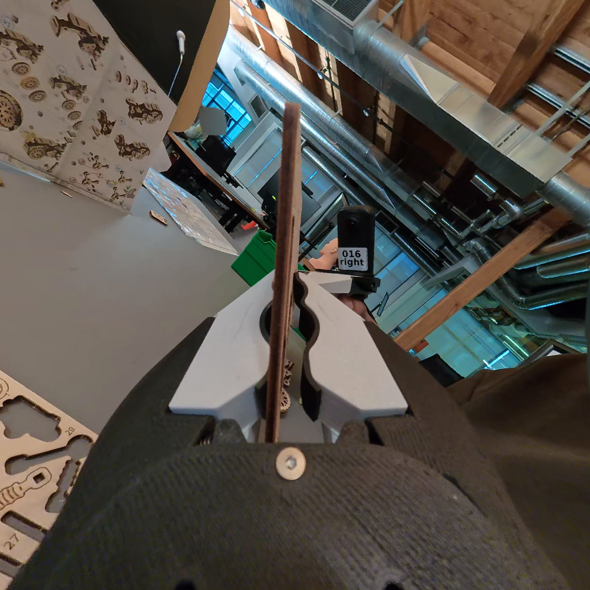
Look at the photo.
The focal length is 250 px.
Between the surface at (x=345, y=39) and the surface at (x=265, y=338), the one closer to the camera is the surface at (x=265, y=338).
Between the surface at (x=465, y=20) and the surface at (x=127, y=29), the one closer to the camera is the surface at (x=127, y=29).
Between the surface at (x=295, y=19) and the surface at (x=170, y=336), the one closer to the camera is the surface at (x=170, y=336).
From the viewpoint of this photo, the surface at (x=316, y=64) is 14.1 feet away.
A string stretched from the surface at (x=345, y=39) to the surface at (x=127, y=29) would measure 10.7 feet.
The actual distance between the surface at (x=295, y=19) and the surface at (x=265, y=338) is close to 13.7 feet.
